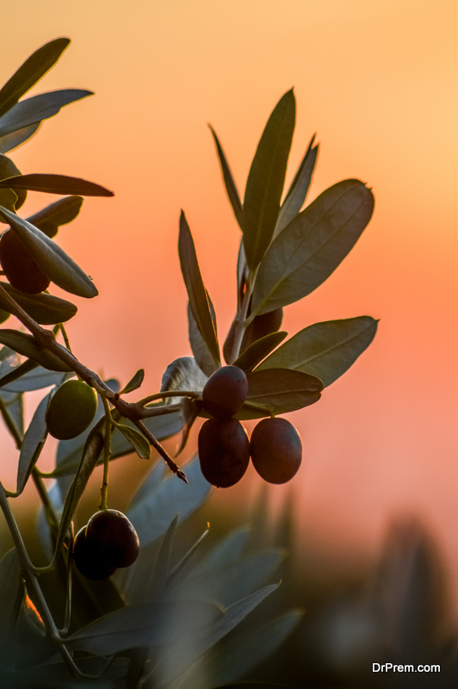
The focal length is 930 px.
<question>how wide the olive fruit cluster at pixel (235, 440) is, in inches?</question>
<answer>Just about 1.1 in.</answer>
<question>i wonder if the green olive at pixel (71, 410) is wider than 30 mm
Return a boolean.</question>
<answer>False</answer>
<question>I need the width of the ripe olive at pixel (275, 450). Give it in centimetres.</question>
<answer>Around 1.5 cm across.</answer>
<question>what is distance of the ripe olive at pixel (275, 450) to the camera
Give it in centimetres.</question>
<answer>I'd estimate 27.3 cm.</answer>
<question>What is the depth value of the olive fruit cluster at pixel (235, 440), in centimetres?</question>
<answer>I'd estimate 26.4 cm.</answer>
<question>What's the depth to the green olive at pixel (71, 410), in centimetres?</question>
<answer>It's 28.3 cm away.</answer>
